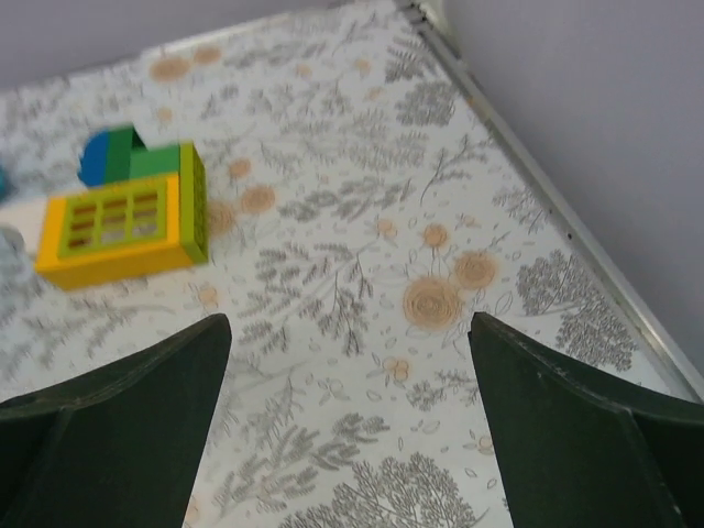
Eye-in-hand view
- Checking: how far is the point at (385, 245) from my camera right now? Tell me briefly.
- Somewhere near 32 cm.
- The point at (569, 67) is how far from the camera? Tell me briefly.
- 33 cm from the camera.
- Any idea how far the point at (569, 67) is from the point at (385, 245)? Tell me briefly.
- The distance is about 20 cm.
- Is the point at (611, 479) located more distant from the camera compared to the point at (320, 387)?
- No
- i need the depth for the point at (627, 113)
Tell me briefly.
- 29 cm.
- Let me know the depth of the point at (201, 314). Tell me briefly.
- The depth is 30 cm.
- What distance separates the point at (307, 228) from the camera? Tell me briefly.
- Somewhere near 33 cm.
